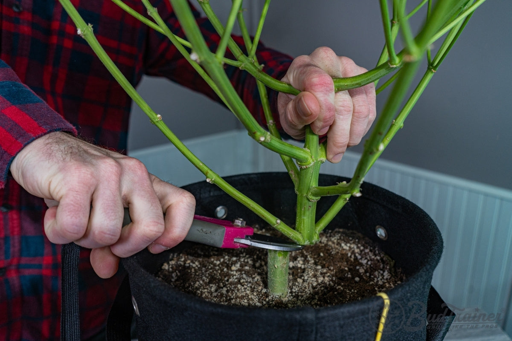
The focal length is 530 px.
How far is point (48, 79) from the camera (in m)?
0.57
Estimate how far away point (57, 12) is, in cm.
55.7
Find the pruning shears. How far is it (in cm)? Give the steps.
Location: (228, 235)
Edges: (124, 216), (302, 247)
Span in the image = √((302 - 124)² + (247 - 216)²) = 181 px
True span ≈ 13.5 cm
Depth = focal length × true span / span in the image = 530 × 13.5 / 181 = 39.5 cm
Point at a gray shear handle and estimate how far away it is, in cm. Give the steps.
Location: (197, 231)
Edges: (123, 217), (223, 236)
Span in the image = √((223 - 123)² + (236 - 217)²) = 102 px
True span ≈ 7.5 cm
Depth = focal length × true span / span in the image = 530 × 7.5 / 102 = 39.0 cm
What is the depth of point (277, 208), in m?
0.50
